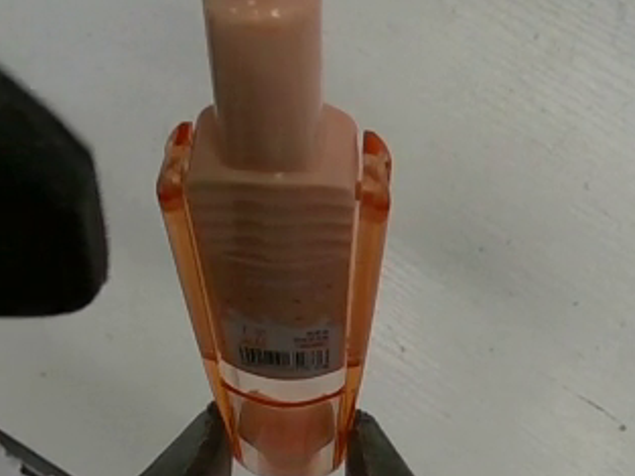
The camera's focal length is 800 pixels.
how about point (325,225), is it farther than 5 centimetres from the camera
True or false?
True.
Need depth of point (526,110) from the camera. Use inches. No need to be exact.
12 inches.
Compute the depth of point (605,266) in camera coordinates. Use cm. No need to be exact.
30 centimetres.
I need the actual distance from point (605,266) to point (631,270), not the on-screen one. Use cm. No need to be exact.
1 centimetre.
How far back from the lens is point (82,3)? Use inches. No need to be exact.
13 inches.
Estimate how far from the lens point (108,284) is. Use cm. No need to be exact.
34 centimetres.
